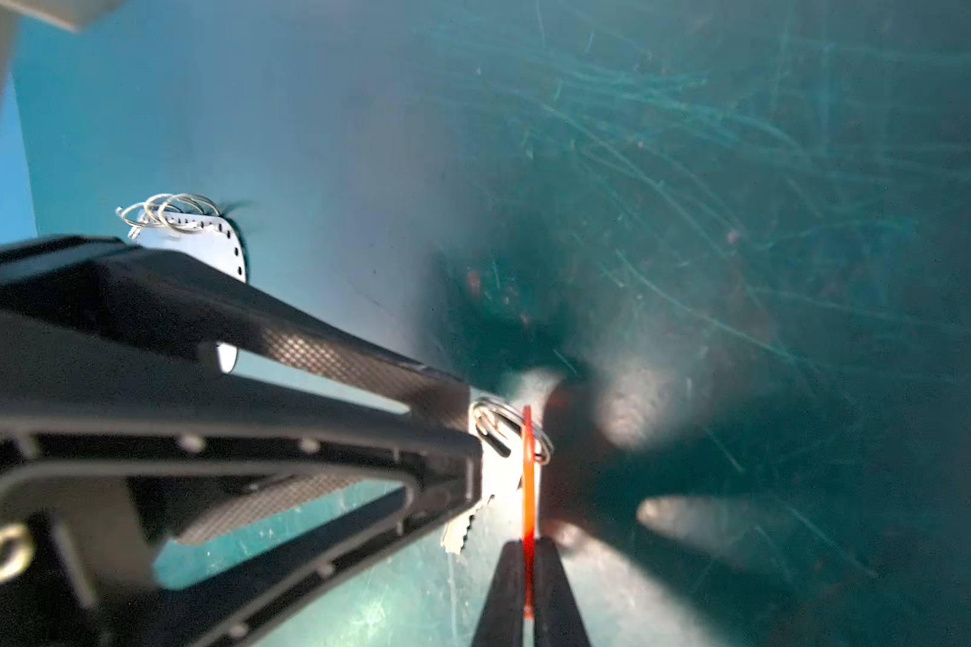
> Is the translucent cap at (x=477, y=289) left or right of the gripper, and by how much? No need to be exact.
I'd need a view that shows the translucent cap, and this one doesn't.
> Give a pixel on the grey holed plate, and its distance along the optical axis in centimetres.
(x=222, y=255), 20 centimeters
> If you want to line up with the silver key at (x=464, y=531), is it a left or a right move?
left
